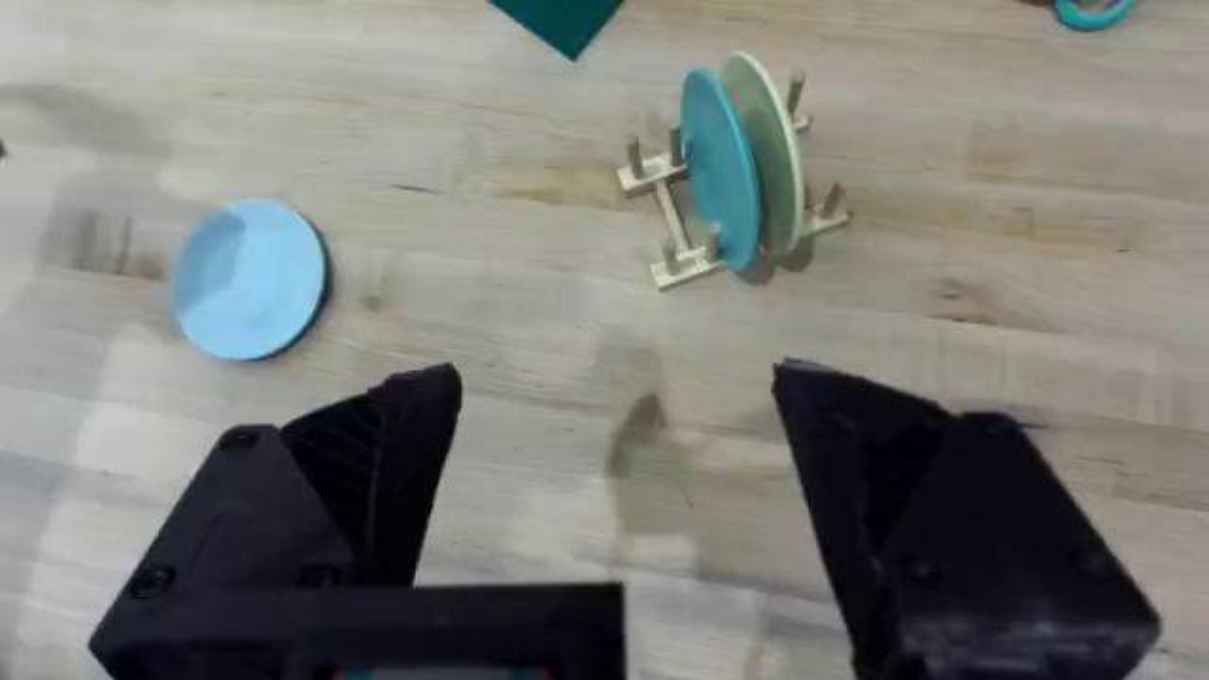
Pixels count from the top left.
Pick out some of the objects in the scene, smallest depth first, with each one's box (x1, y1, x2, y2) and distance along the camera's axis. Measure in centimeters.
- pale green plate: [720, 53, 807, 255], 35.0 cm
- light blue plate: [680, 70, 761, 272], 37.5 cm
- light blue plate: [172, 200, 327, 361], 48.6 cm

